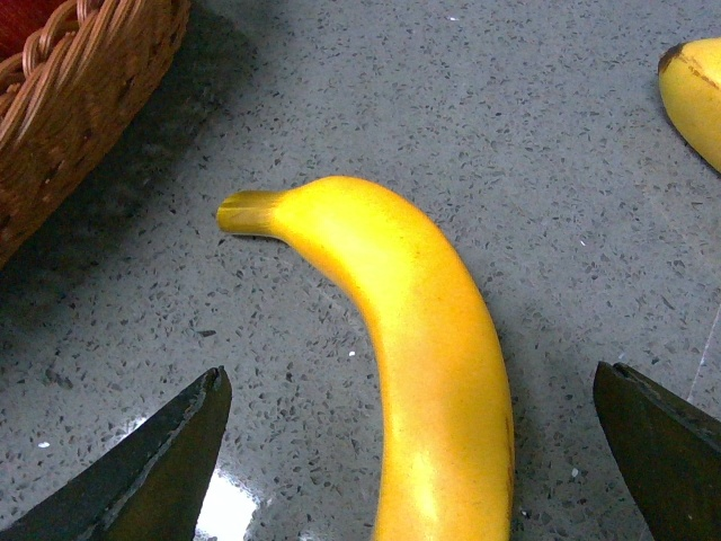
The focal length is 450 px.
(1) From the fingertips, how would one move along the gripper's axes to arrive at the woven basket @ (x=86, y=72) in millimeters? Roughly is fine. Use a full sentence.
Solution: Expressed in the hand's own frame, the displacement to the woven basket is 90 mm to the left, 56 mm up and 69 mm forward.
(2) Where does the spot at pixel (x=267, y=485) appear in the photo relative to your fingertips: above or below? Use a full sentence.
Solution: The spot at pixel (x=267, y=485) appears below the fingertips in the photo.
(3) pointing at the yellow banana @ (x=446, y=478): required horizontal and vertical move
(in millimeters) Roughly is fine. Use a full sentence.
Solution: Aligning the claw with the yellow banana @ (x=446, y=478) in the tool frame takes 12 mm to the right and 23 mm down.
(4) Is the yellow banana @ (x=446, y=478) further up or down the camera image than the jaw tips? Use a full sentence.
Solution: The yellow banana @ (x=446, y=478) is further down in the camera image.
